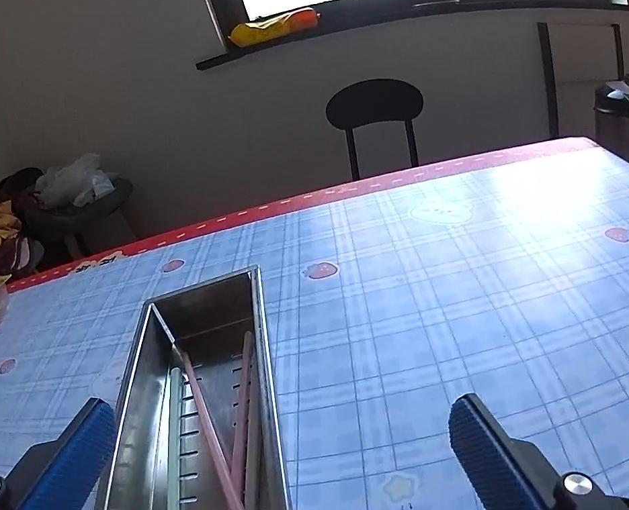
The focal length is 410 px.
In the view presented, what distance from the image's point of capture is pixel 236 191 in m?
1.236

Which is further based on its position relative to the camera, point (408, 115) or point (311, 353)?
point (408, 115)

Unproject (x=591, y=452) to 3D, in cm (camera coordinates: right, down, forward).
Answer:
(14.1, 9.4, 15.5)

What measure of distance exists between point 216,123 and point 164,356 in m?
0.981

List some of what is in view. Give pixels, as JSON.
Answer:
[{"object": "long steel tray", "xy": [262, 405]}]

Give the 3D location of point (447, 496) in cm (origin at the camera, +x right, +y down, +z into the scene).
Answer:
(6.5, 11.2, 16.3)

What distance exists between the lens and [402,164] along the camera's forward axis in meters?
1.197

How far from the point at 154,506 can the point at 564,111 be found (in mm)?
1481

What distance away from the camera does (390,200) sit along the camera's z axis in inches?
17.27

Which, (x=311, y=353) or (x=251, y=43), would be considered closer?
(x=311, y=353)

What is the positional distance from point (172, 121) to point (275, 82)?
1.054ft

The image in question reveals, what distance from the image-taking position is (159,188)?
121.5 centimetres

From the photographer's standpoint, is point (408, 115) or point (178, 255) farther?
point (408, 115)

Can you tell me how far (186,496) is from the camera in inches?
7.56

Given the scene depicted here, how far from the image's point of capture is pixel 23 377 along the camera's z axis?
32.4 centimetres

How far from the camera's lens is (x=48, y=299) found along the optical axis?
0.459 metres

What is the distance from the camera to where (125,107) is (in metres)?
1.096

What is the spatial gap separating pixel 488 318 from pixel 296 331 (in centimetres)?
13.6
